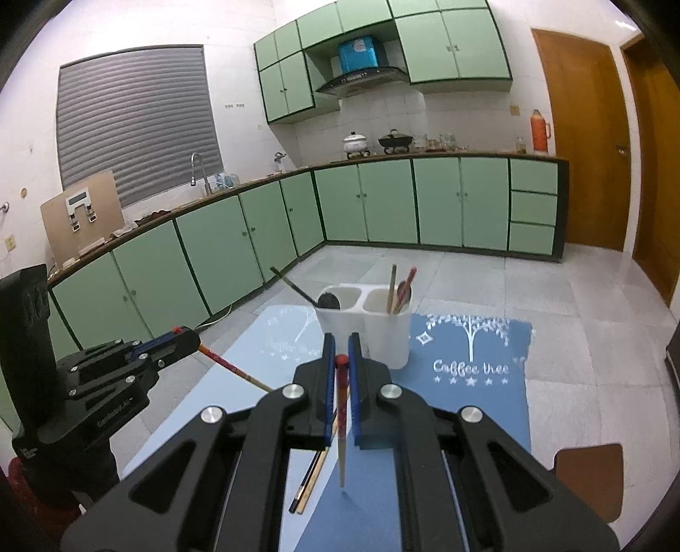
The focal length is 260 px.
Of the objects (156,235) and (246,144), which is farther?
(246,144)

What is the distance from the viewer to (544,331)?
3.242 ft

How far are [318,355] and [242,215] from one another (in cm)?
146.6

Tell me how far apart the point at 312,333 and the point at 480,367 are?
1.111ft

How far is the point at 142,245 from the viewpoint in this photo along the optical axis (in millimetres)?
1130

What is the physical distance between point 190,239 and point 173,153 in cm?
91.4

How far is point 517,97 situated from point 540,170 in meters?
0.82

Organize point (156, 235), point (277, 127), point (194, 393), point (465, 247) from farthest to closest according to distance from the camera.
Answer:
point (277, 127) → point (465, 247) → point (156, 235) → point (194, 393)

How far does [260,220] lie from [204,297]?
0.69m

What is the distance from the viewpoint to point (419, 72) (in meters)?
1.43

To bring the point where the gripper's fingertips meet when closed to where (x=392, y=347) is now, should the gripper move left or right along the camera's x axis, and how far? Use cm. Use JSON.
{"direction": "right", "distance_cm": 7.9}

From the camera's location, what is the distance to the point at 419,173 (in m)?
1.78

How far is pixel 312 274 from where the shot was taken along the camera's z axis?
6.619 feet

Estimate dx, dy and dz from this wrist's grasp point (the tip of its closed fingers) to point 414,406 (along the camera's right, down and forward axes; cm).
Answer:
(2.3, 0.6, -5.4)

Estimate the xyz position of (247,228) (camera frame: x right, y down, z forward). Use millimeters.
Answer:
(-654, -344, 1727)

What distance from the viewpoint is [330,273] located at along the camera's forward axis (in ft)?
6.55

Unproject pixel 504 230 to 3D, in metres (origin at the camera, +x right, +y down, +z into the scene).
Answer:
(1.201, -0.348, 1.624)

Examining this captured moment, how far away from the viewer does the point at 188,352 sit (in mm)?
163

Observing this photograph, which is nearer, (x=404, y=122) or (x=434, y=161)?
(x=434, y=161)

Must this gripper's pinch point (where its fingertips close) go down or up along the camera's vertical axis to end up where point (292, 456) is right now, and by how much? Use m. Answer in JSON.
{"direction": "down", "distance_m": 0.212}

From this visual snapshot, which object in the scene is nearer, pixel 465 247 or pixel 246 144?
pixel 465 247

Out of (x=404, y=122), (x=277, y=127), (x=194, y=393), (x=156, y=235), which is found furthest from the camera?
(x=277, y=127)

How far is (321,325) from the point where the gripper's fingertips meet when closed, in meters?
0.30

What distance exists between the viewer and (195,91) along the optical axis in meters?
1.58

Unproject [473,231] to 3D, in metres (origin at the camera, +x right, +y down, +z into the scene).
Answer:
(0.996, -0.351, 1.770)

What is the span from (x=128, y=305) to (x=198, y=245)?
1.893ft

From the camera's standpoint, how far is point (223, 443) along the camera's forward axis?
6.1 centimetres
